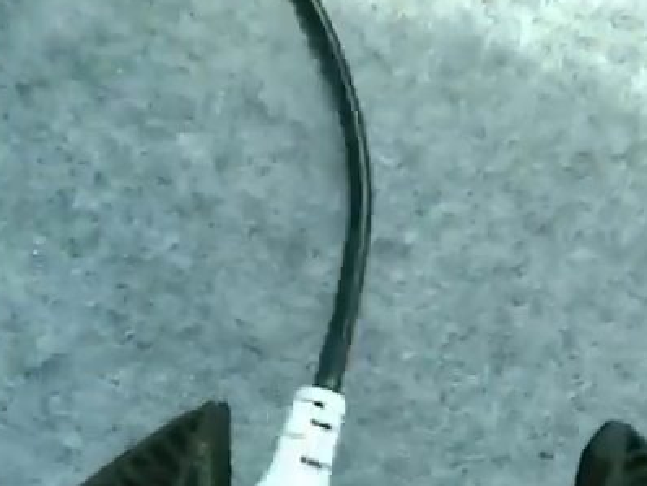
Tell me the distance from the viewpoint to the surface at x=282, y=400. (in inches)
6.6 in

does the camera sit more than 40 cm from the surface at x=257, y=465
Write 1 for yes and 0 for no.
0

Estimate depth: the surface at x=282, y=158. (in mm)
162 mm

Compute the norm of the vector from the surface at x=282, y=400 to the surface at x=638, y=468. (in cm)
8.0 cm

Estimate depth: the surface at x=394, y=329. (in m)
0.169 m

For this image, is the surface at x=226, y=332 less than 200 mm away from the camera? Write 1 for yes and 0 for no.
1

